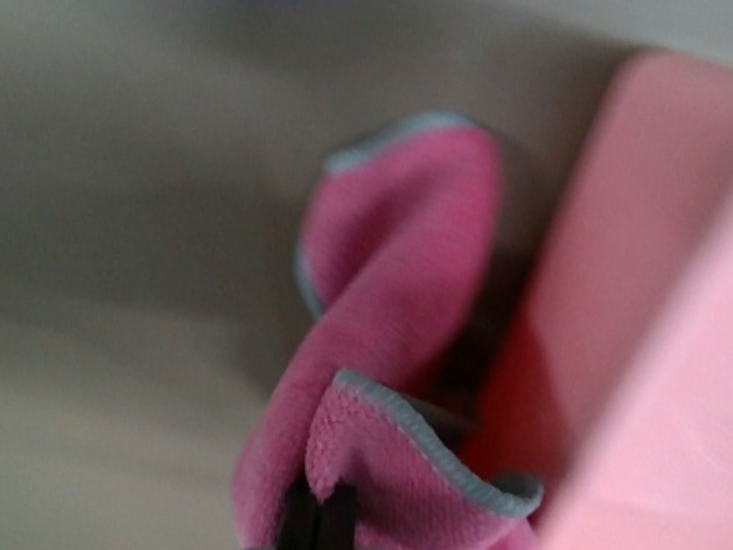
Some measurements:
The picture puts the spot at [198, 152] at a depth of 0.216 m.
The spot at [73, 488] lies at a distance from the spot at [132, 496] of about 0.028 m.
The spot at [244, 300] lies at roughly 0.246 m from the camera.
